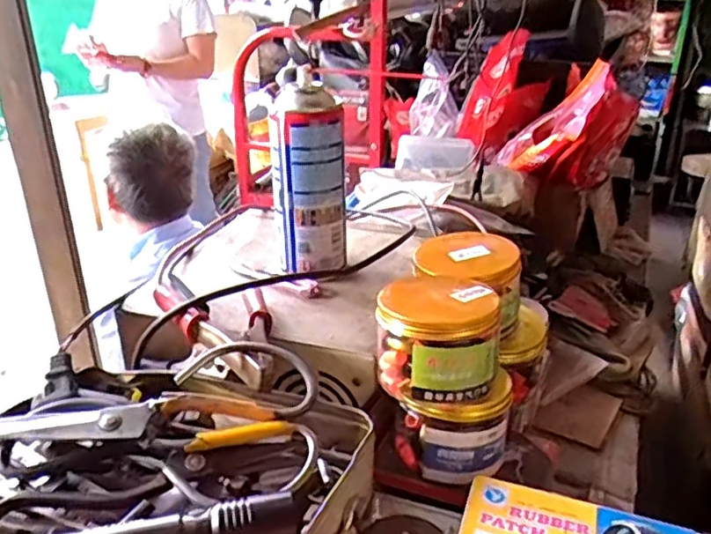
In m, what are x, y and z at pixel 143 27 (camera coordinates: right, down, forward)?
(-0.698, -0.788, 2.132)

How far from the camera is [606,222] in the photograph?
3.531 feet

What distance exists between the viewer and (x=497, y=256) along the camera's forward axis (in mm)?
509

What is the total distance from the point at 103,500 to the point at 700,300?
1997 mm

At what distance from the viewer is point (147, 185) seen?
3.883 feet

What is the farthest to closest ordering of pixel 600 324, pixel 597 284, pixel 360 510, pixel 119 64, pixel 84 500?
pixel 119 64 > pixel 597 284 > pixel 600 324 > pixel 360 510 > pixel 84 500

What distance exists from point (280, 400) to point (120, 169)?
0.873 m

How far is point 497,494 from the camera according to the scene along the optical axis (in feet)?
1.396

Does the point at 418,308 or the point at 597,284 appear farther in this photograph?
the point at 597,284

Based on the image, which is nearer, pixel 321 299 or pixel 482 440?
pixel 482 440

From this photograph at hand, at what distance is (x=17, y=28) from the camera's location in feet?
1.334

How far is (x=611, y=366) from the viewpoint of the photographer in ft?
2.420

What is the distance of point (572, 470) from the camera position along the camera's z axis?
628 mm

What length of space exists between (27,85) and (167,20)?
1.828 m

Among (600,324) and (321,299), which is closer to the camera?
(321,299)

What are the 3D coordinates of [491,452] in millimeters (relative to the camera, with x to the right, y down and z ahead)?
(96, 131, 458)

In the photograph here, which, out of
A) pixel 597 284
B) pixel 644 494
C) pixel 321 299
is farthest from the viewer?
pixel 644 494

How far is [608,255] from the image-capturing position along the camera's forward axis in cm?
104.2

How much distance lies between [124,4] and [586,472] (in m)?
2.055

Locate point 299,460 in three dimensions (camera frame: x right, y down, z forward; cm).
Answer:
(-3.5, 12.2, 40.7)

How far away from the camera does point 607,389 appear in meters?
0.733

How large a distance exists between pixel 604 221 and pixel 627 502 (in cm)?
57.8

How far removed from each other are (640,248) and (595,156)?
0.194m
